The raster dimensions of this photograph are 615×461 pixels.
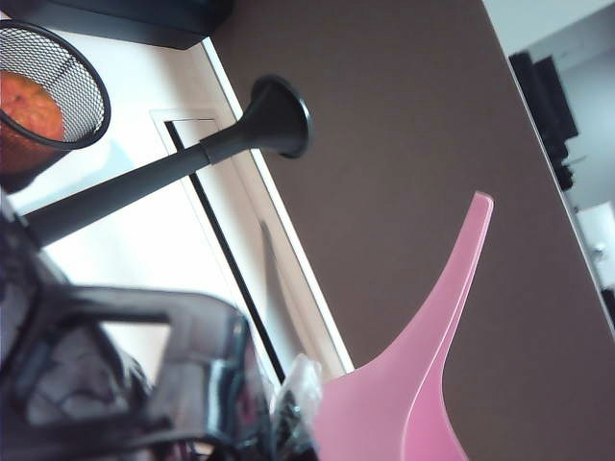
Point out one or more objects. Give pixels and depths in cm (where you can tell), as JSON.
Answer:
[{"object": "lid knob", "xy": [279, 115], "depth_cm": 26.2}, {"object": "cup", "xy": [115, 364]}]

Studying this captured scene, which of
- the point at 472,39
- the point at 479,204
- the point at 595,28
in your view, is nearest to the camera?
the point at 479,204

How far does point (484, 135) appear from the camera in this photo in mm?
467

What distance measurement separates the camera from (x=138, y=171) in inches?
9.98

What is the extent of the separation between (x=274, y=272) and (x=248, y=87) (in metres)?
0.253

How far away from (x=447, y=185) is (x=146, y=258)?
333 mm

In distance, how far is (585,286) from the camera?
459 millimetres

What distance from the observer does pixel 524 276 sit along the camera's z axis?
486 mm

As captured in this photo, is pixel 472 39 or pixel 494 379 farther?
pixel 494 379

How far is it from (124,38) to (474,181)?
419 mm

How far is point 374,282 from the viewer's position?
58.5cm

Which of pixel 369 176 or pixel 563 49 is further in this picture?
pixel 563 49

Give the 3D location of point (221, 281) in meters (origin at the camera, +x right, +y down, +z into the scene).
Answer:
(-0.103, 0.060, 0.494)

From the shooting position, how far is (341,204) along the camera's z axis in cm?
57.7

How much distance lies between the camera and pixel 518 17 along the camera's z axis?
1.979 meters

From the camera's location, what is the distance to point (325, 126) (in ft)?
1.822

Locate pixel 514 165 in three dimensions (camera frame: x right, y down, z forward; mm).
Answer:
(211, -67, 461)

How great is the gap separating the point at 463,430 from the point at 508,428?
5.9 cm
